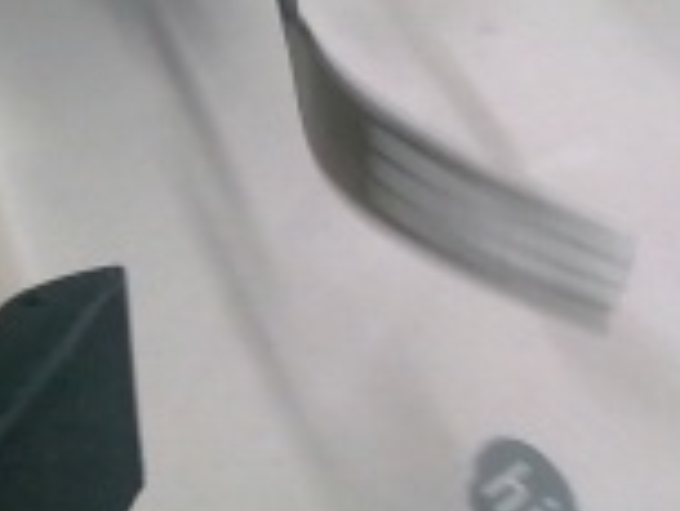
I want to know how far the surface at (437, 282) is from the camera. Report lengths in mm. The camera is 207 mm from the surface at (437, 282).
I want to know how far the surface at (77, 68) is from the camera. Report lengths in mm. The camera is 248 mm from the surface at (77, 68).
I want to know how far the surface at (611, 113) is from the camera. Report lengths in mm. The camera is 223 mm from the surface at (611, 113).
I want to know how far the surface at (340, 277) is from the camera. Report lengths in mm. The camera is 210 mm from the surface at (340, 277).
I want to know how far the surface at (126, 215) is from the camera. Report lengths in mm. The camera is 225 mm from the surface at (126, 215).
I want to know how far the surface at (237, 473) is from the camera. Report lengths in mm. The camera is 191 mm from the surface at (237, 473).
